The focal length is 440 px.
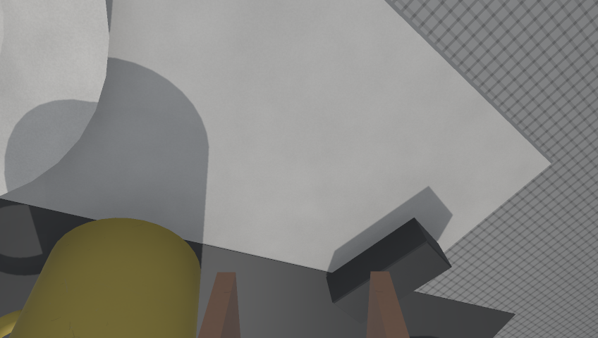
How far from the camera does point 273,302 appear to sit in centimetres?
28.8

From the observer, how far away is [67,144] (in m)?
0.194

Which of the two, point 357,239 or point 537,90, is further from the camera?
point 537,90

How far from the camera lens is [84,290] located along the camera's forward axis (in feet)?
0.632

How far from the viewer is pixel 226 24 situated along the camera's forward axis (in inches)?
7.45

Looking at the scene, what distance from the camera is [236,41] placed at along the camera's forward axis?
7.63 inches

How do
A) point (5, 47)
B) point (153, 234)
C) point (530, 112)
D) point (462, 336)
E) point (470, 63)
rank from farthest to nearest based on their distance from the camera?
point (530, 112) > point (470, 63) > point (462, 336) > point (153, 234) > point (5, 47)

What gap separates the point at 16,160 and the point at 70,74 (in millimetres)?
51

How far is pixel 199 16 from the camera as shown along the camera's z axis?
18.6 cm

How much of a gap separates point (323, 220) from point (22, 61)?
0.167 m

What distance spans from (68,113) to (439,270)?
8.42 inches

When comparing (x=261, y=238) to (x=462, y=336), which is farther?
(x=462, y=336)

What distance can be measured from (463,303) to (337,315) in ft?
0.306

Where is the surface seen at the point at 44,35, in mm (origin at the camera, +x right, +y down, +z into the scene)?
(-100, -53, 172)

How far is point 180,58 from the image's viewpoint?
194 millimetres

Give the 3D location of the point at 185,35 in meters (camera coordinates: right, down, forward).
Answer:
(-0.049, -0.058, 0.189)

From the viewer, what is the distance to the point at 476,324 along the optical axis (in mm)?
332

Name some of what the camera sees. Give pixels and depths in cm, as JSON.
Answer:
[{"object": "box", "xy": [392, 254], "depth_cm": 25.6}]
